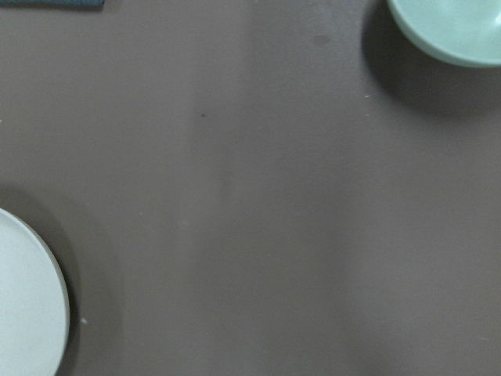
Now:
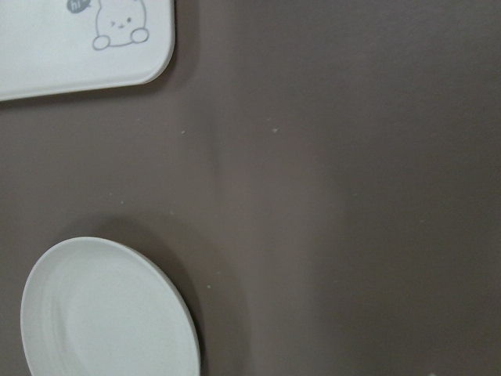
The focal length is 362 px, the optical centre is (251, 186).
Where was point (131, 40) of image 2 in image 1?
out of view
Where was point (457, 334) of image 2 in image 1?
[98, 288]
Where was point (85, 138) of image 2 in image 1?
out of view
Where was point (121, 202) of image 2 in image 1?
out of view
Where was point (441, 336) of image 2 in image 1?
[88, 289]
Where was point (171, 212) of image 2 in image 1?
out of view
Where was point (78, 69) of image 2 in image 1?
out of view
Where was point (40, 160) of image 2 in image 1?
out of view
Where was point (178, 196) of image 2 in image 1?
out of view
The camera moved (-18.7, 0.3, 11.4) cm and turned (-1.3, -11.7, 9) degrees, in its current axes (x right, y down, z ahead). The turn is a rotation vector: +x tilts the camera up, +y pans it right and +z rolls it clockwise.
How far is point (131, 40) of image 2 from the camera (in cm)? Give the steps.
Match in image 1: out of view, so can't triangulate
Estimated depth ≈ 29.9 cm
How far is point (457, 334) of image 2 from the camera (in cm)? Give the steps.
Match in image 1: (98, 288)
Lens distortion: small
With the camera's turn undone = (98, 288) rotated by (1.3, 11.7, -9) degrees = (195, 289)
Parallax in x = 195 − 457 = -262 px
Pixels from centre = 195 − 251 = -56 px
Depth = (focal length × move right − pixels from centre × move ahead) ÷ parallax = (362 × (-18.7) − (-56) × 11.4) ÷ (-262) = (-6769.4 − (-638.4)) ÷ (-262) = -6131 ÷ (-262) = 23.4 cm
